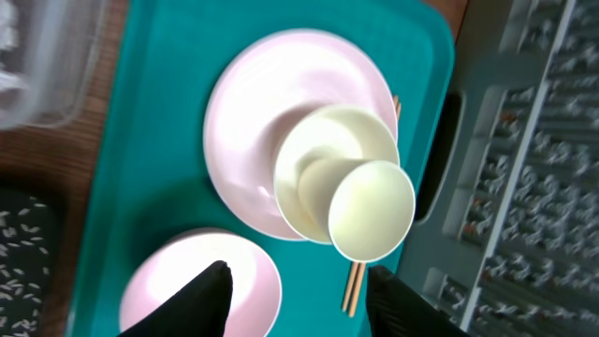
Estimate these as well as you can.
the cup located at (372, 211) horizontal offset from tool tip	Right: 0.06 metres
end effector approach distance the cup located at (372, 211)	0.15 metres
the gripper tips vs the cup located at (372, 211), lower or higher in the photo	Lower
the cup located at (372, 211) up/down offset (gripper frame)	Down: 0.07 metres
